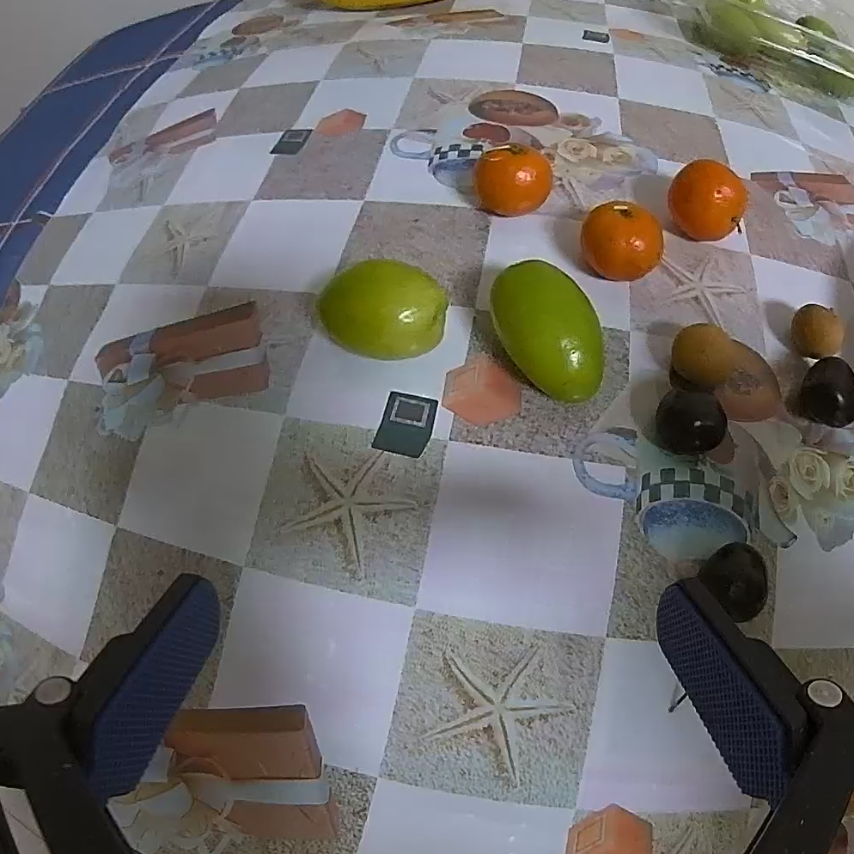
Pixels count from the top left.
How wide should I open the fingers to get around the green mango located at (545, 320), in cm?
4

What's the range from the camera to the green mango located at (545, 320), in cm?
18

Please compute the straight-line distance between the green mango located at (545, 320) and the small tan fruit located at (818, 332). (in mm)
125

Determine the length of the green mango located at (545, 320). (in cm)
6

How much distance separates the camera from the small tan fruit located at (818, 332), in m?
0.18

